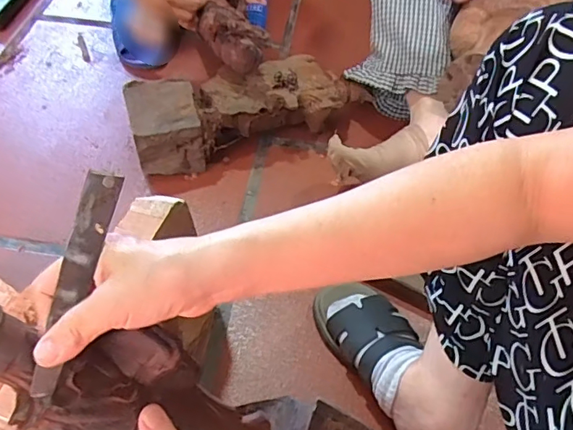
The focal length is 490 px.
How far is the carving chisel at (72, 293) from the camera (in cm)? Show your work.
Opposite edges: (107, 174), (38, 399)
Actual size: about 14.0 cm
Apparent size = sqrt((107 - 38)^2 + (399 - 174)^2) = 235 px
Distance = focal length * actual size / apparent size = 490 * 14.0 / 235 = 29.2 cm
